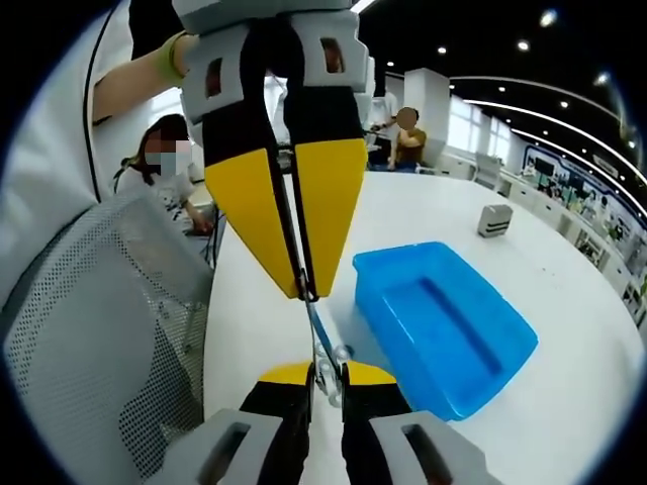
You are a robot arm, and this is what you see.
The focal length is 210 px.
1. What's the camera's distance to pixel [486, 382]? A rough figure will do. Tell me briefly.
Depth: 13 cm.
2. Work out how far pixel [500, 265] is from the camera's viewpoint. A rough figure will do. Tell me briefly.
It's 28 cm away.
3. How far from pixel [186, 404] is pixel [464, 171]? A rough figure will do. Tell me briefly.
Roughly 324 cm.
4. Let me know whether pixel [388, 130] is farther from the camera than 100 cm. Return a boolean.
True
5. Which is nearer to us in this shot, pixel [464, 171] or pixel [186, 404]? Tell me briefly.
Pixel [186, 404], it seems.
